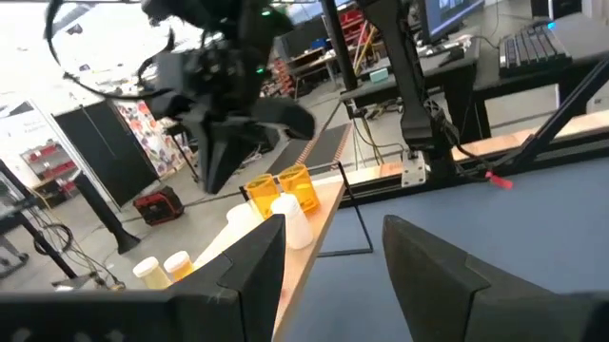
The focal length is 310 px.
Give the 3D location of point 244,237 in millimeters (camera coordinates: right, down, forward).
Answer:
(-17, 17, 83)

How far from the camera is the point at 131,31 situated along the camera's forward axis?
3992 mm

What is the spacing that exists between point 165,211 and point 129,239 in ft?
1.470

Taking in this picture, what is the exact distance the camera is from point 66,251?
8.617ft

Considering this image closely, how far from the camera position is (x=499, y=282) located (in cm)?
6.0

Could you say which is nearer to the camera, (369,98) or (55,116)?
(369,98)

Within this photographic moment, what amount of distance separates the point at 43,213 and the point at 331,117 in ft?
10.731

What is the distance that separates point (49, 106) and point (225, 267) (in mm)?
4806

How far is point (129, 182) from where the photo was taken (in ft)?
12.815

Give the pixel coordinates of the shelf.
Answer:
(309,220)

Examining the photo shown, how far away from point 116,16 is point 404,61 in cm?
461.1

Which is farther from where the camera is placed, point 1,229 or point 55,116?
point 55,116

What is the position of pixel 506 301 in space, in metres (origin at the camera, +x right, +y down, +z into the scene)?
(0.033, 0.021, 0.050)

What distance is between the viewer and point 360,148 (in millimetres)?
3101

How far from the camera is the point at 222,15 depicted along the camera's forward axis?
0.295 meters

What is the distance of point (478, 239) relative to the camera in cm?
46.8

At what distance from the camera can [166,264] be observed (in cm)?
33.6

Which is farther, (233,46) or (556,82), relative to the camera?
(556,82)
